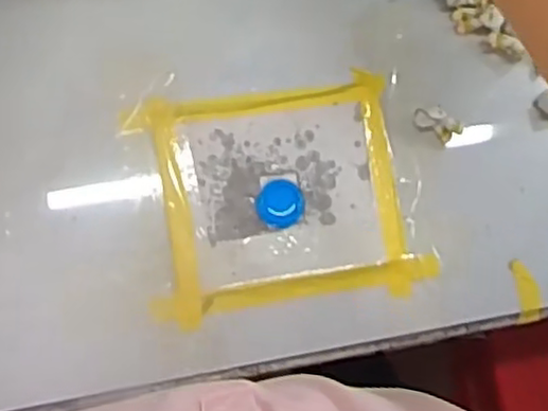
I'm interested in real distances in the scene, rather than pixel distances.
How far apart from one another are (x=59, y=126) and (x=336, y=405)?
24.4 centimetres

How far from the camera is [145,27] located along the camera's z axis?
1.519 ft

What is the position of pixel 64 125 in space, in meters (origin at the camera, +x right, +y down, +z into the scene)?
(-0.130, -0.049, 0.455)

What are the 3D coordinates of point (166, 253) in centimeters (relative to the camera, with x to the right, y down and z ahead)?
(-6.6, 3.0, 45.7)

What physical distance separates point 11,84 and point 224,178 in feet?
0.465

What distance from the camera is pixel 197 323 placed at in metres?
0.454

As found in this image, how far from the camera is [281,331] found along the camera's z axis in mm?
461

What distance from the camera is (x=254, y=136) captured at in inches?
18.50

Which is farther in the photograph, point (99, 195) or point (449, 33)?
point (449, 33)

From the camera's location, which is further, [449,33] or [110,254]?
[449,33]

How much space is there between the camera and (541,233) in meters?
0.490

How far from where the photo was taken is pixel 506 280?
1.605 feet

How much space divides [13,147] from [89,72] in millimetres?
66

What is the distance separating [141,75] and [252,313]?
6.47 inches

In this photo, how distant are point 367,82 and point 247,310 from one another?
0.169m

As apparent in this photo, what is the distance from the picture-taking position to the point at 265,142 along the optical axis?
471mm

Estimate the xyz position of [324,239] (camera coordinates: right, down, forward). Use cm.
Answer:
(3.3, 2.2, 47.0)

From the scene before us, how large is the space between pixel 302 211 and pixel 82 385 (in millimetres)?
173

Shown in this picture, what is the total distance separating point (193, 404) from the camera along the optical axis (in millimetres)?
336

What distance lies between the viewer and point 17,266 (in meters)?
0.453
